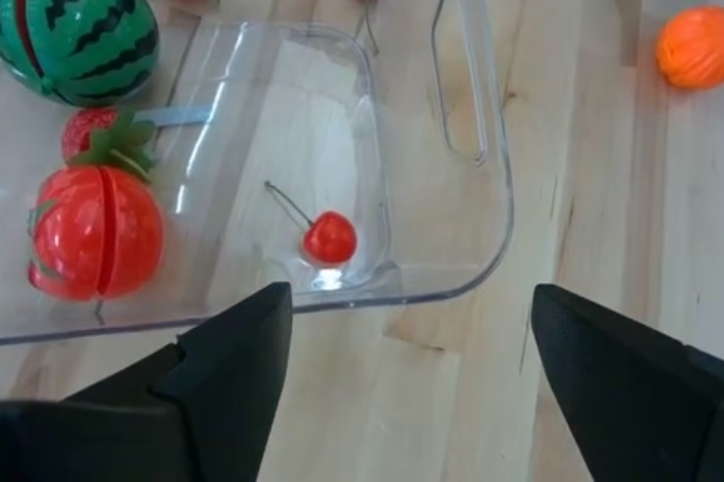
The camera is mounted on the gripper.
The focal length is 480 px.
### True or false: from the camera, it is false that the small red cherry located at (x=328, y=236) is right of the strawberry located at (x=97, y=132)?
False

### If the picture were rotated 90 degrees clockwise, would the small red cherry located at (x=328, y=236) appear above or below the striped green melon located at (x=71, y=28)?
Below

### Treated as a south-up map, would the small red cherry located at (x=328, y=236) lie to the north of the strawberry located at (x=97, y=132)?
Yes

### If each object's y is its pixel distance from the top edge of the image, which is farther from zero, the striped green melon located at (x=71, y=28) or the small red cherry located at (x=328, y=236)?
The small red cherry

